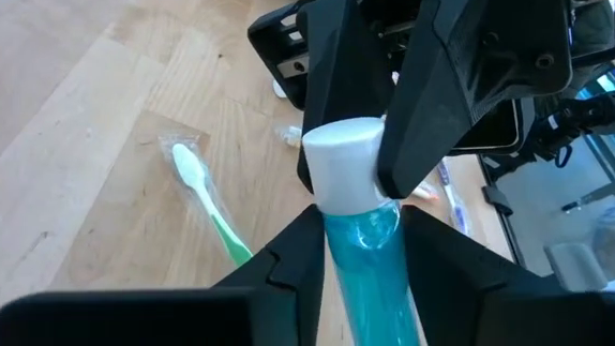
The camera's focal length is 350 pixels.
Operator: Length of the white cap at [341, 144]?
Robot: 26 millimeters.
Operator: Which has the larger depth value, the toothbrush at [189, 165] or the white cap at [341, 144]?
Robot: The toothbrush.
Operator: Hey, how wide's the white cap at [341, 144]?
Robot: 17 millimeters.
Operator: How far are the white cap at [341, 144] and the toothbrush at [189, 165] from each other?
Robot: 164 millimeters.
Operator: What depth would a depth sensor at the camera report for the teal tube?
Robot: 88 millimeters.
